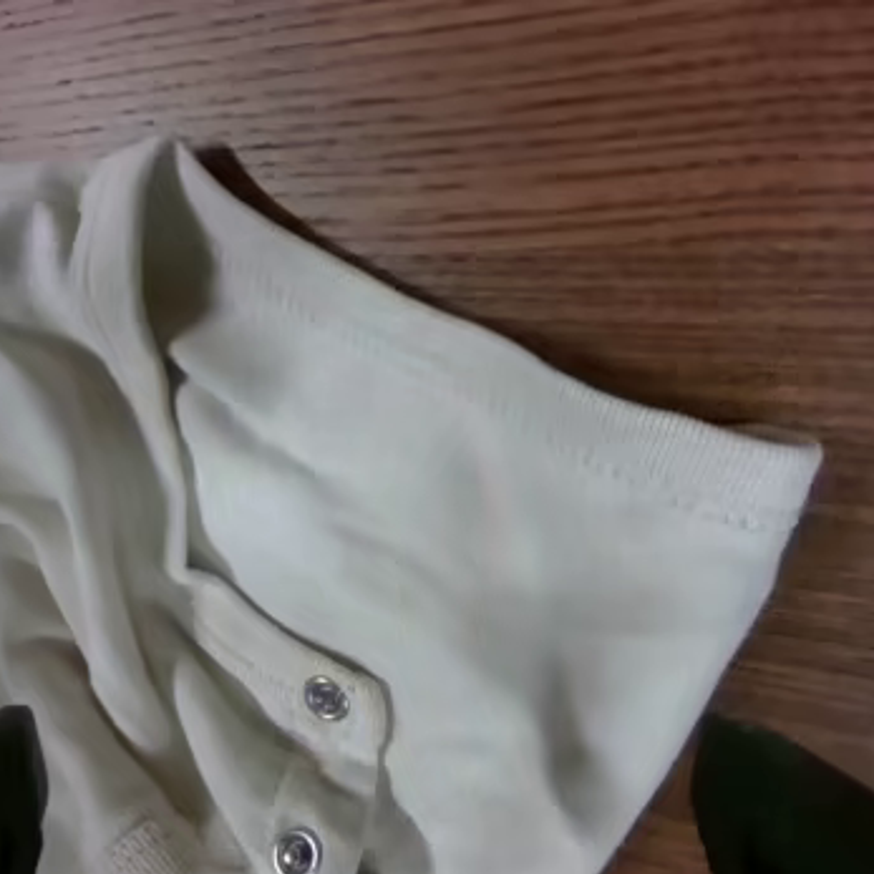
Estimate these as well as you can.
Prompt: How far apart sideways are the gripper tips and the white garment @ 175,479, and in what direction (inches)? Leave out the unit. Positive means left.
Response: 1.7

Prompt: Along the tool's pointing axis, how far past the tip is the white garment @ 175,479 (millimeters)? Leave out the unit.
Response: 76

